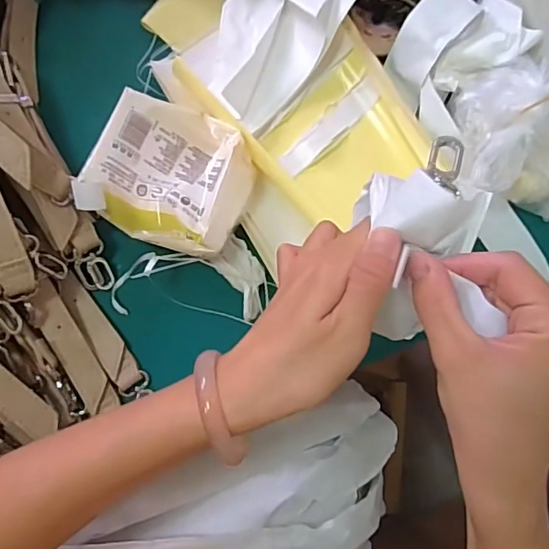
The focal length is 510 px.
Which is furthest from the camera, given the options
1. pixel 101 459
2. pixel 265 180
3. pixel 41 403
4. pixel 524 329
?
pixel 265 180

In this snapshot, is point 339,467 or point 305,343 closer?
point 305,343

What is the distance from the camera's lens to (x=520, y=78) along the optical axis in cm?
42.7

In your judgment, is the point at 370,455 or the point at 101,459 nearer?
the point at 101,459

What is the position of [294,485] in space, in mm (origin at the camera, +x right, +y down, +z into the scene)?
(19, 191, 456)

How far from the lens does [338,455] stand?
0.50m

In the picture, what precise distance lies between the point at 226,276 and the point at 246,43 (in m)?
0.21

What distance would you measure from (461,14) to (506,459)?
15.30 inches

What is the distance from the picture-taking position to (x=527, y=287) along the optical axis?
0.23 meters

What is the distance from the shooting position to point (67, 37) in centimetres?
46.9

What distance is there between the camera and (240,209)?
43.3 cm

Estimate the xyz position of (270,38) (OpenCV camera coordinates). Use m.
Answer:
(-0.003, -0.213, 0.467)

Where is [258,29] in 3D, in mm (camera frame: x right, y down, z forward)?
(-14, -224, 474)

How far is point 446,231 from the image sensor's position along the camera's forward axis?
254 mm

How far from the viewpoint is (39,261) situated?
399 mm

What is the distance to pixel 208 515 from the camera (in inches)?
17.22

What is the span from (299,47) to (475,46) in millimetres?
156

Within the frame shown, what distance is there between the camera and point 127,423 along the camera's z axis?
0.907ft

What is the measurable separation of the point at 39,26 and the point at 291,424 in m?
0.43

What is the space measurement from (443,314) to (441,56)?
0.31 meters

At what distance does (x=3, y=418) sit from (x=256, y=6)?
1.347 ft

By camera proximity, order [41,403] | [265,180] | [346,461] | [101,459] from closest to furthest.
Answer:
1. [101,459]
2. [41,403]
3. [265,180]
4. [346,461]

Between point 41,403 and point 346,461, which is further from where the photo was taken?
point 346,461
